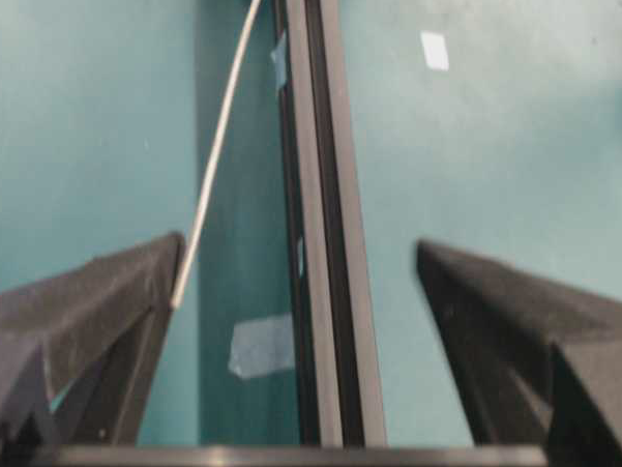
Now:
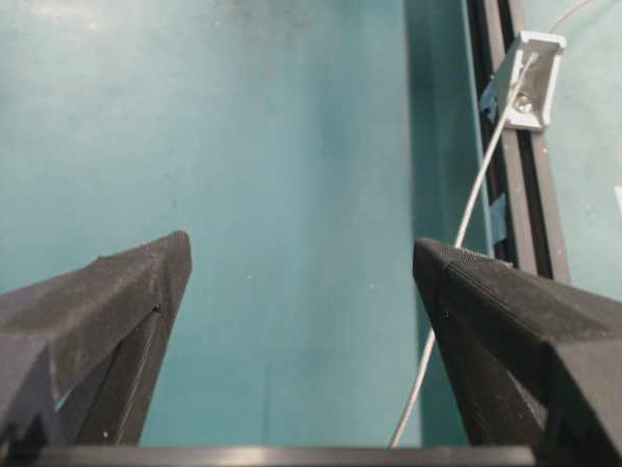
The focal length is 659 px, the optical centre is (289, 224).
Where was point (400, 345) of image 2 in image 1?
[174, 208]
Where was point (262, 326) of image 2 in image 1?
[8, 195]
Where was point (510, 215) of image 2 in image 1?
[289, 56]
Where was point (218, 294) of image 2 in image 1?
out of view
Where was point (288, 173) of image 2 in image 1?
[43, 18]
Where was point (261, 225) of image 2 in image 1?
[8, 79]
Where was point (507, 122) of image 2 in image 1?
out of view
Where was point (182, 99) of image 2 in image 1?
out of view
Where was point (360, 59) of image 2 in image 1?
out of view
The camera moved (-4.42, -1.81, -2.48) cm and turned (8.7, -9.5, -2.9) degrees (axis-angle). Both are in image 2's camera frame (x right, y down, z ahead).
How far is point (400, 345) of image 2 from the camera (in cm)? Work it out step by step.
In image 1: (174, 208)
Lens distortion: small
With the camera's turn undone = (174, 208) rotated by (-8.7, 9.5, 2.9) degrees = (283, 305)
Shift in x = 283 − 400 = -117 px
Pixels from centre = 283 − 289 = -6 px
Depth = (focal length × move right − pixels from centre × move ahead) / shift = (659 × (-4.42) − (-6) × (-2.48)) / (-117) = (-2912.78 − 14.88) / (-117) = -2927.66 / (-117) = 25.0 cm
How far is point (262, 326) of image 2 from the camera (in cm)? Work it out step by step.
In image 1: (8, 195)
Lens distortion: small
With the camera's turn undone = (8, 195) rotated by (-8.7, 9.5, 2.9) degrees = (128, 284)
Shift in x = 128 − 262 = -134 px
Pixels from centre = 128 − 289 = -161 px
Depth = (focal length × move right − pixels from centre × move ahead) / shift = (659 × (-4.42) − (-161) × (-2.48)) / (-134) = (-2912.78 − 399.28) / (-134) = -3312.06 / (-134) = 24.7 cm
